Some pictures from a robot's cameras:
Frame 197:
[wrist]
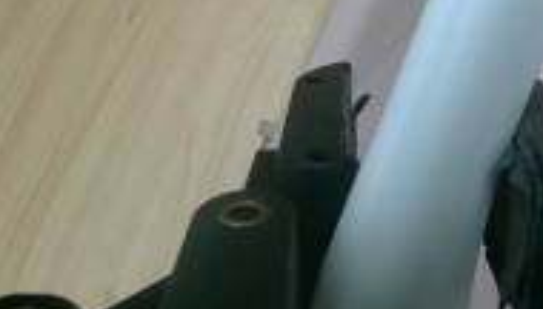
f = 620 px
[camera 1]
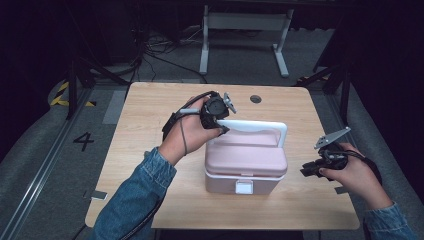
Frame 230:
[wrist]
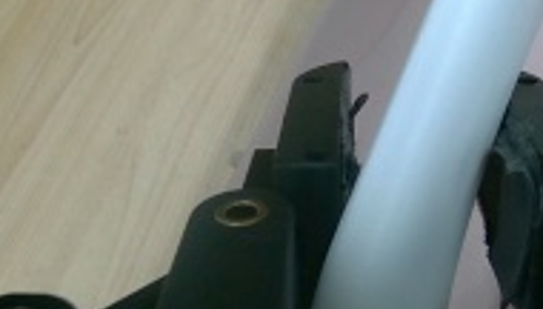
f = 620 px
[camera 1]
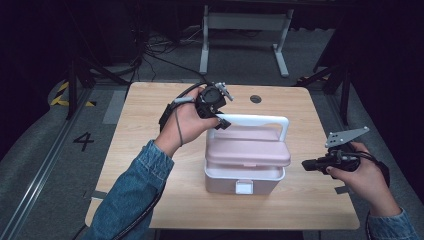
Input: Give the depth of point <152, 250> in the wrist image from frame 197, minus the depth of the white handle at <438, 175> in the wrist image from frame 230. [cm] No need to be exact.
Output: 24 cm
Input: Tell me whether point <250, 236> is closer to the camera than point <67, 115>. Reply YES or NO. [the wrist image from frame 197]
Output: YES
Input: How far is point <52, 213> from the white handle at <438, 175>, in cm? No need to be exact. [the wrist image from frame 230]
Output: 29 cm
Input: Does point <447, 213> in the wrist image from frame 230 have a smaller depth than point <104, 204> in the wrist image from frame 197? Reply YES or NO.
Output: YES
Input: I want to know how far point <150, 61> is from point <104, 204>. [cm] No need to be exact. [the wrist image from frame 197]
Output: 8 cm
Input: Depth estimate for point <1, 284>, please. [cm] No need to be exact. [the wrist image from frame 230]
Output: 33 cm
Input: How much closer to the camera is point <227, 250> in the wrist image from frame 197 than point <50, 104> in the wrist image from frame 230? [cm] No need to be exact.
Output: 28 cm
